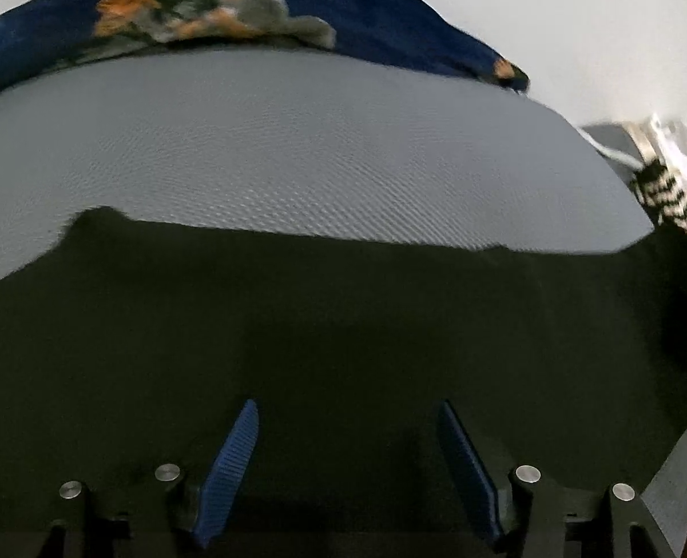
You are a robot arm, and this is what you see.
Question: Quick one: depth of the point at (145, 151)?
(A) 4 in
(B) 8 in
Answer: B

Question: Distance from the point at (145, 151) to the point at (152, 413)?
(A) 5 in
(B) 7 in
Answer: B

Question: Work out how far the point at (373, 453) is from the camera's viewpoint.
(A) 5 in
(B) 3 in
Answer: A

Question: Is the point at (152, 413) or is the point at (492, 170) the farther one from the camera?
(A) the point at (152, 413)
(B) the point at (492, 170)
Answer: B

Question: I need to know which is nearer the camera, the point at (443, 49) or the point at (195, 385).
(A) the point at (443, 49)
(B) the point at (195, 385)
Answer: B

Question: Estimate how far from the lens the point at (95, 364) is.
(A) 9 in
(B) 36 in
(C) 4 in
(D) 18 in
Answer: C

